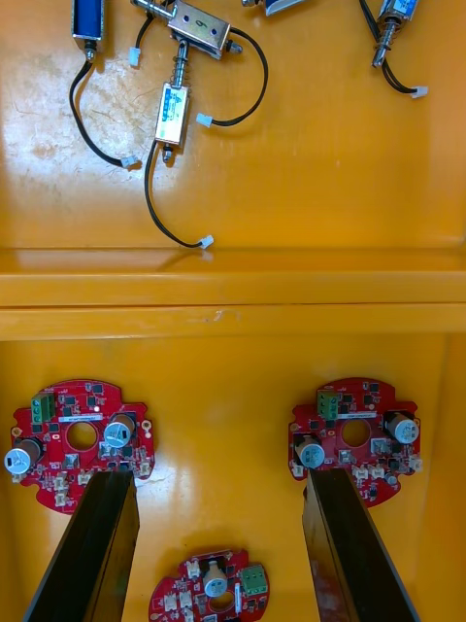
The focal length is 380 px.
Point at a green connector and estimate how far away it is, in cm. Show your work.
Location: (252, 579)
Opposite edges: (241, 583), (265, 578)
Apparent size = sqrt((265 - 241)^2 + (583 - 578)^2) = 25 px
Physical size ≈ 1.8 cm
Distance = focal length * physical size / apparent size = 380 * 1.8 / 25 = 27.4 cm
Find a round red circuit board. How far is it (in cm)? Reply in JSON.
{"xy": [60, 476], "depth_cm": 24.8}
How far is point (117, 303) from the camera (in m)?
0.171
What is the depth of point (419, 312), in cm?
17.9
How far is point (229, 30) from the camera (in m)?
0.203
